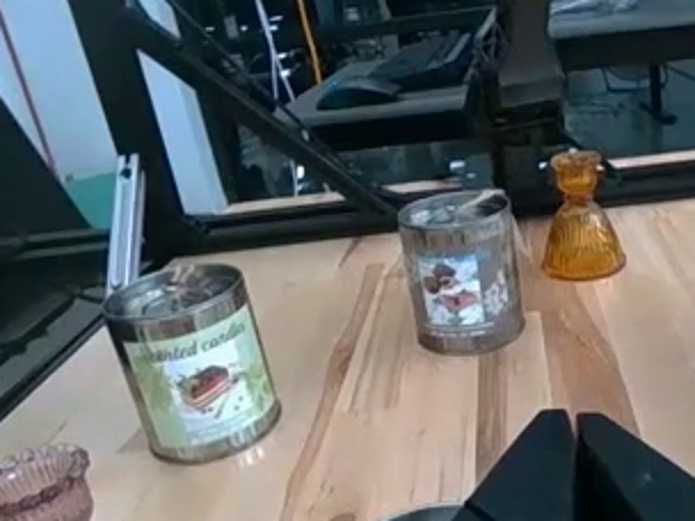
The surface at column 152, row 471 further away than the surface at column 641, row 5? No
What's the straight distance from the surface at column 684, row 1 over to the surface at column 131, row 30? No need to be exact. 85 centimeters
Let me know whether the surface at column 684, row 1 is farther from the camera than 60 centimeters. Yes
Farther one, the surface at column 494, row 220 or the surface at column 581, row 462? The surface at column 494, row 220
